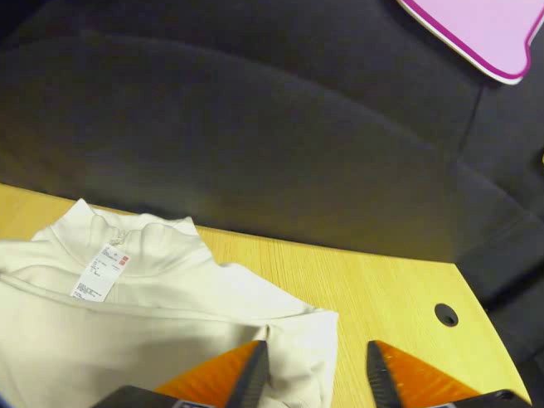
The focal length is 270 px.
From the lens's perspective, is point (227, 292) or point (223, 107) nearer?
point (223, 107)

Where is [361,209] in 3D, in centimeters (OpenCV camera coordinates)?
(10.1, 0.6, 29.1)

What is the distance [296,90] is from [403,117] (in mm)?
89

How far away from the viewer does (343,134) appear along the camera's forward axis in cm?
20.7

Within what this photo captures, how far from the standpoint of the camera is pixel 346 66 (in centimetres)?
16.0

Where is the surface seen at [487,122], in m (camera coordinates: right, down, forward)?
(0.188, -0.093, 0.172)

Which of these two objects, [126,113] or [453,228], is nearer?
[126,113]

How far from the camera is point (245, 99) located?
18.7 cm

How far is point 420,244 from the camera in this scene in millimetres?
356

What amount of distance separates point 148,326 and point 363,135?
0.277m

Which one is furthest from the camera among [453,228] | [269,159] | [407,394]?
[453,228]

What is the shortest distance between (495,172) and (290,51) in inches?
10.30

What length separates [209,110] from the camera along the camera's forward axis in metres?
0.195

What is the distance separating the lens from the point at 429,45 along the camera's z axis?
130 millimetres

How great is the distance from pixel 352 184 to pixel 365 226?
3.77 inches

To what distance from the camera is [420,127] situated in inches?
7.51

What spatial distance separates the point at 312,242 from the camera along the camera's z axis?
1.181 feet

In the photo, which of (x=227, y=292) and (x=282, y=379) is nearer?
(x=282, y=379)

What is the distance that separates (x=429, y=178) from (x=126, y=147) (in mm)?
300

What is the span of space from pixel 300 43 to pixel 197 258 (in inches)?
10.18

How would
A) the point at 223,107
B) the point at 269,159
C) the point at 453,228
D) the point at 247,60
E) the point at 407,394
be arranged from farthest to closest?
the point at 453,228 > the point at 269,159 > the point at 223,107 > the point at 247,60 > the point at 407,394

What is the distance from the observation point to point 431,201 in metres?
0.271

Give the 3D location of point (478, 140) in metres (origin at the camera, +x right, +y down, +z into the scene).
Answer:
(0.190, -0.077, 0.191)
